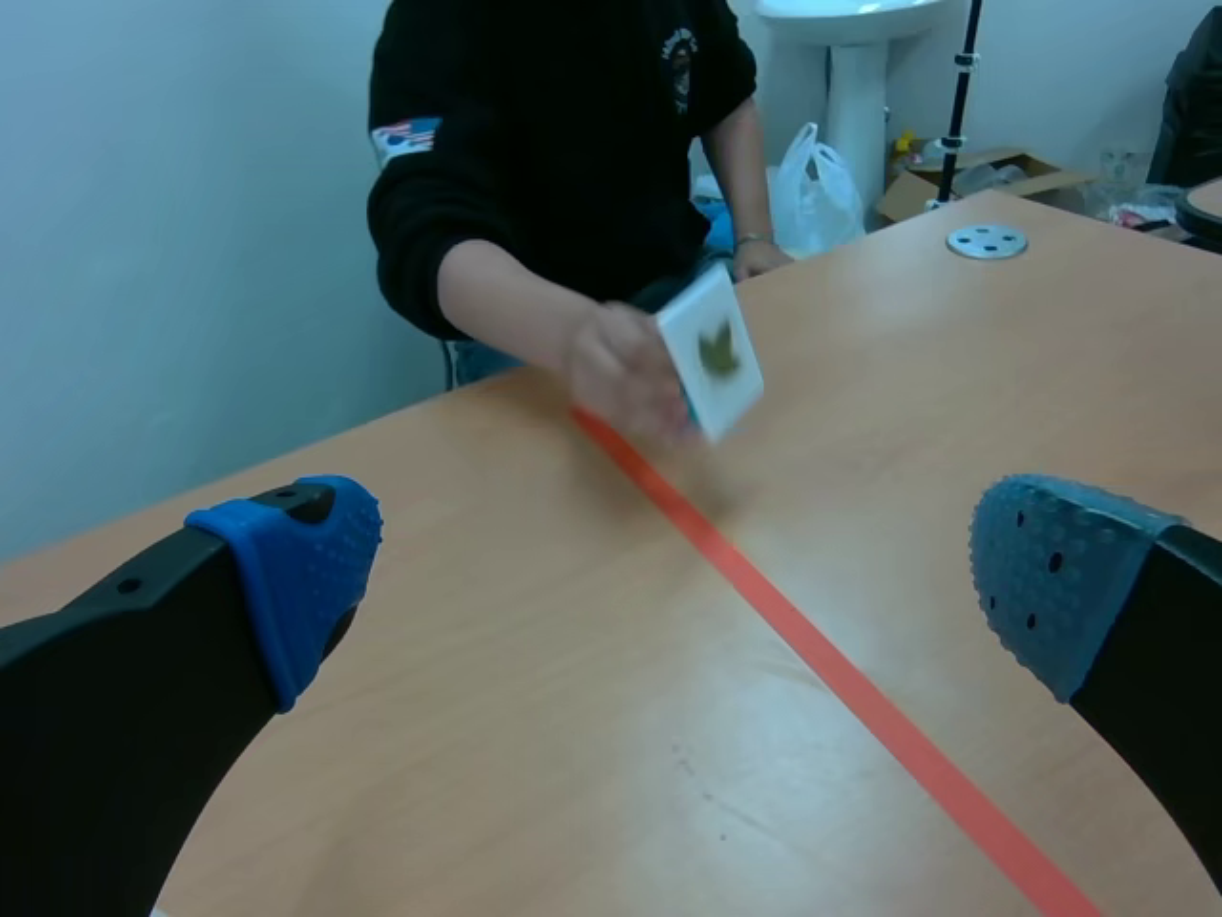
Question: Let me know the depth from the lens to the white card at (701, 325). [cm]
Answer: That's 44.9 cm.

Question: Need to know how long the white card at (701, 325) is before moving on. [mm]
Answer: 90 mm, roughly.

